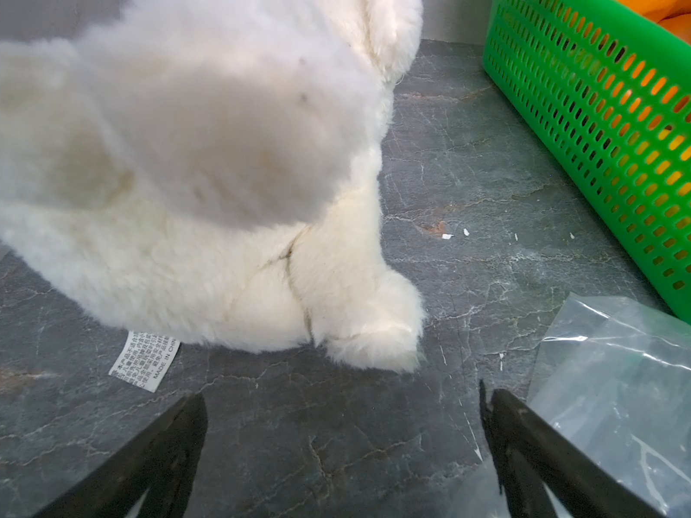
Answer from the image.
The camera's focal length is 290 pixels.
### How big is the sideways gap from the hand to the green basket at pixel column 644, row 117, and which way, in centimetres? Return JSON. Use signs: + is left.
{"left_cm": -16.8}

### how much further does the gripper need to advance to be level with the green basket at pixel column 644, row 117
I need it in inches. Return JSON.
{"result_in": 4.5}

